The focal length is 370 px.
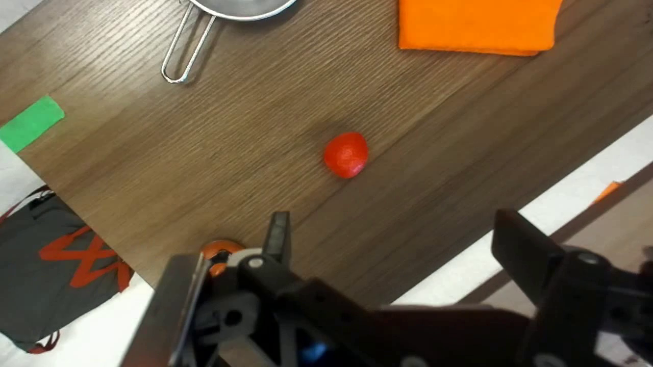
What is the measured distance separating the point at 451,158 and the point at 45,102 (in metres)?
0.400

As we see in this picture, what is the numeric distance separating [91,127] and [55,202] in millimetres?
725

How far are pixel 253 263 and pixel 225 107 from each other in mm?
281

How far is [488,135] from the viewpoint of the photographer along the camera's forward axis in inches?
16.24

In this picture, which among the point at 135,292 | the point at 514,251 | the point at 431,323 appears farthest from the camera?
the point at 135,292

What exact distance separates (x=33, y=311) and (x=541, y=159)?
118.4 centimetres

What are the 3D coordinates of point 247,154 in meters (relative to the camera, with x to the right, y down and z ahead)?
(-0.081, -0.031, 0.378)

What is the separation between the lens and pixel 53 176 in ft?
1.158

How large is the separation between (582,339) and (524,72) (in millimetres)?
392

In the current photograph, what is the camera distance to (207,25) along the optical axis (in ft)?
1.123

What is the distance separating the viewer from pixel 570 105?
1.368 ft

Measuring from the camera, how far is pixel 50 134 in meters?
0.344

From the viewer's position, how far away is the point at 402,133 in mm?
398

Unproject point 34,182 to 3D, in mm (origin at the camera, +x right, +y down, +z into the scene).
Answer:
(-807, -8, 1032)

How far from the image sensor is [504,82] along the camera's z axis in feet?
1.311

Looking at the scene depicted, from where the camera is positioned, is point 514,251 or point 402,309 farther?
point 514,251

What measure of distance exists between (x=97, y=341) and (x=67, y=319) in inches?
8.88

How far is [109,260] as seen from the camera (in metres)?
0.976

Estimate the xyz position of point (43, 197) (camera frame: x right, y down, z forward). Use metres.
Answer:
(-0.700, 0.031, 0.923)

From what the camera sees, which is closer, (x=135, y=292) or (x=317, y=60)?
(x=317, y=60)

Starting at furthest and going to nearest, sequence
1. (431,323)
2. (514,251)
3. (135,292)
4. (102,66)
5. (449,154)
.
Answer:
(135,292), (449,154), (102,66), (514,251), (431,323)

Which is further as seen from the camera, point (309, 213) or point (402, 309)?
point (309, 213)

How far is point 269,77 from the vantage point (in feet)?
1.192
